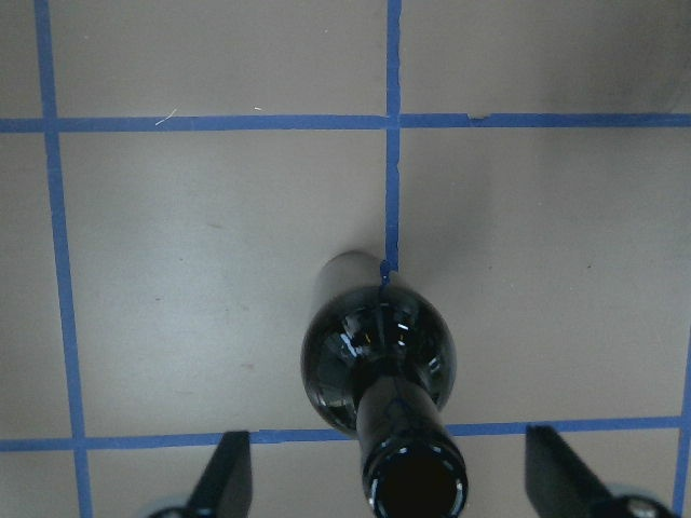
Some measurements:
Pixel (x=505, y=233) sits 0.38 meters from the camera.
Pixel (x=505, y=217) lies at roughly 0.37 meters from the camera.
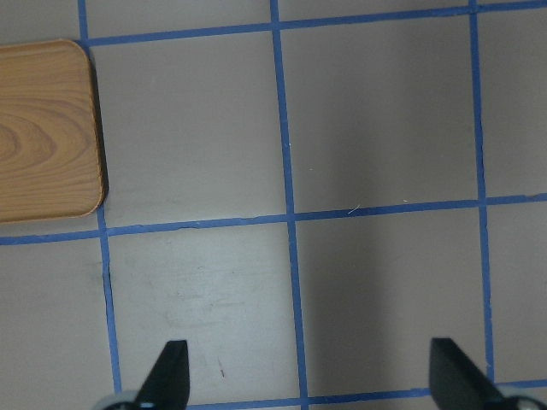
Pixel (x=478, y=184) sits 0.50 meters from the camera.
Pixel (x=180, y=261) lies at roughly 0.51 meters from the camera.
